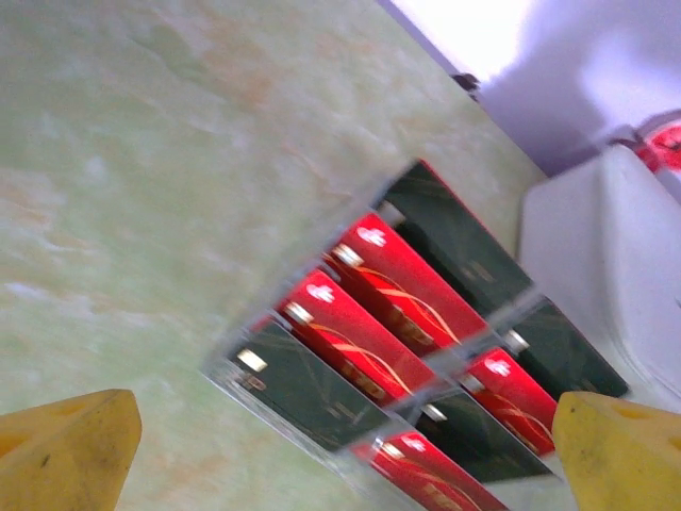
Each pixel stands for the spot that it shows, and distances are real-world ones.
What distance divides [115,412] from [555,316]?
0.208 meters

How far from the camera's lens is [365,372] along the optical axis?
0.217 metres

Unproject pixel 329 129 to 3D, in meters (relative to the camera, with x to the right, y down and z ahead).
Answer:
(-0.009, -0.097, 0.321)

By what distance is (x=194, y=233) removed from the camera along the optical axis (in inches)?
9.44

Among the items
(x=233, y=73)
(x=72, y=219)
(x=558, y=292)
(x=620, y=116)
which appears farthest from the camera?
(x=620, y=116)

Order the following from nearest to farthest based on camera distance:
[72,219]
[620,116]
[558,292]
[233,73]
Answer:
[72,219] < [233,73] < [558,292] < [620,116]

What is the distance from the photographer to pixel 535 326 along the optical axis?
0.223 metres

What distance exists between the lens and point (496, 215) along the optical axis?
0.412 meters

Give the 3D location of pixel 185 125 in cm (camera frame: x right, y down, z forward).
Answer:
(-9.5, -8.0, 25.6)

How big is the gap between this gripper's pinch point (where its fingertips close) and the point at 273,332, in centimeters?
11.0

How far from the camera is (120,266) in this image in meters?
0.213

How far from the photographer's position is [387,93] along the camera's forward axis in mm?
373

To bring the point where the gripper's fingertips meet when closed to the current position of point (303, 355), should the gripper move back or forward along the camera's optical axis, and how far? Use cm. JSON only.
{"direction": "forward", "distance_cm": 10.9}

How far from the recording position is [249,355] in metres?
0.208

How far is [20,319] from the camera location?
0.185 meters

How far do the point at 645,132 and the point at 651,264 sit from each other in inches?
6.86

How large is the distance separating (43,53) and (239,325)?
0.592 ft

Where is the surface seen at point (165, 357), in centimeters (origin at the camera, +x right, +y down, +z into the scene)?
(-9.0, 5.2, 21.3)

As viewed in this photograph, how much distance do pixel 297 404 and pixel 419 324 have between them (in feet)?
0.253

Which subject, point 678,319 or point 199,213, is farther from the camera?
point 678,319

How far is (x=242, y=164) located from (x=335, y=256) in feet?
0.355

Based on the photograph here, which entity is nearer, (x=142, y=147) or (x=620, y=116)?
(x=142, y=147)

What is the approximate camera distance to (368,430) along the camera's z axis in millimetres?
224

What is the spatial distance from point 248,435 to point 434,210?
0.154 metres

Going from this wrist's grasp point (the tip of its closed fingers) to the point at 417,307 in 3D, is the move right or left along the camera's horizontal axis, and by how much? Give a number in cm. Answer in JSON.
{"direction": "right", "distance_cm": 3.8}

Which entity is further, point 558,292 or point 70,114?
point 558,292

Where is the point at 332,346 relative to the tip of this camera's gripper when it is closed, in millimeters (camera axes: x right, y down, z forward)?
(-5, 16, 115)
